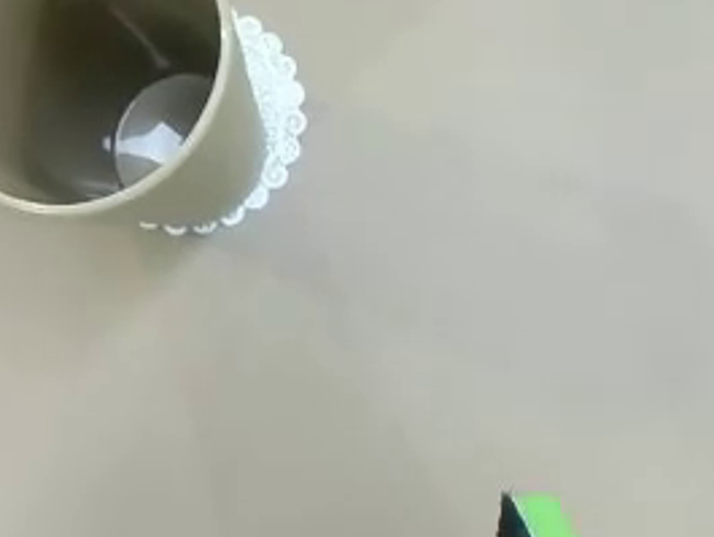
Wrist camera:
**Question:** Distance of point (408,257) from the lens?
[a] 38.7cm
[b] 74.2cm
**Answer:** [a]

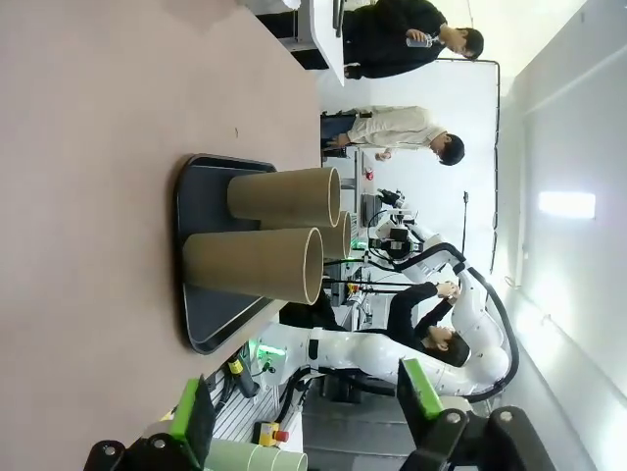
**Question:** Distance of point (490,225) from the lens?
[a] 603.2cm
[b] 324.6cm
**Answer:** [b]

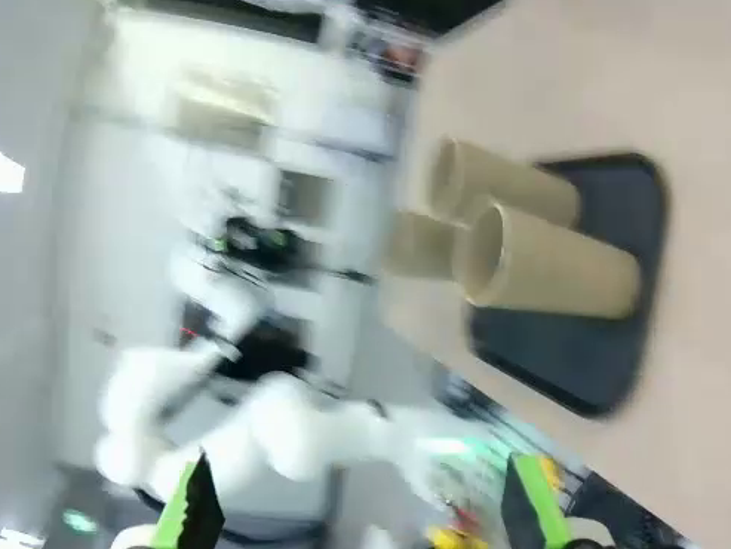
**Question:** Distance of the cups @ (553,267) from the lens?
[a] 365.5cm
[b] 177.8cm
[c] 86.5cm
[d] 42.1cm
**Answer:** [d]

